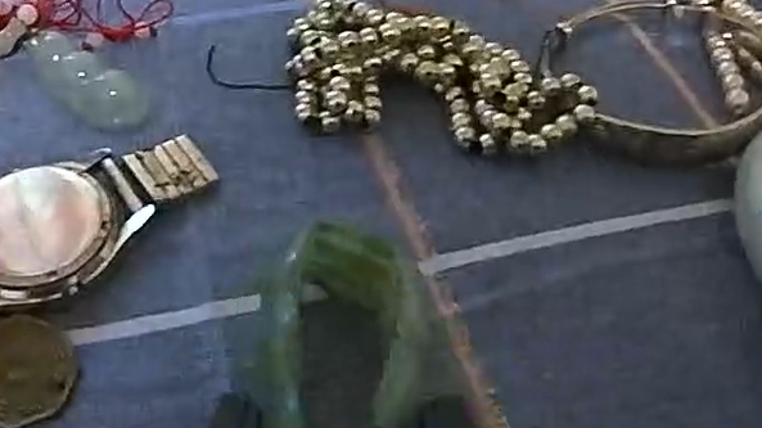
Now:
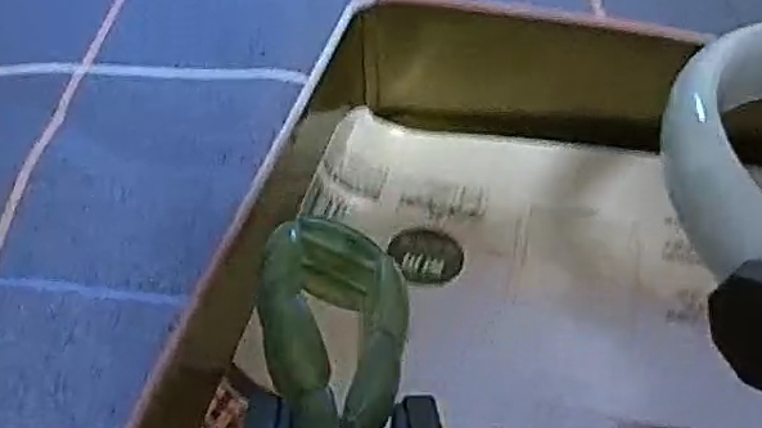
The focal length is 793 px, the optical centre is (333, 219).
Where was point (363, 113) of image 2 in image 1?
out of view
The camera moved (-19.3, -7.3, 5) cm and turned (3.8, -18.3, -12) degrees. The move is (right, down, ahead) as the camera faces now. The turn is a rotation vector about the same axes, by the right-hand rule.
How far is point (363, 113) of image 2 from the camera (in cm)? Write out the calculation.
Same point in image 1: out of view, so can't triangulate
Estimated depth ≈ 22.2 cm
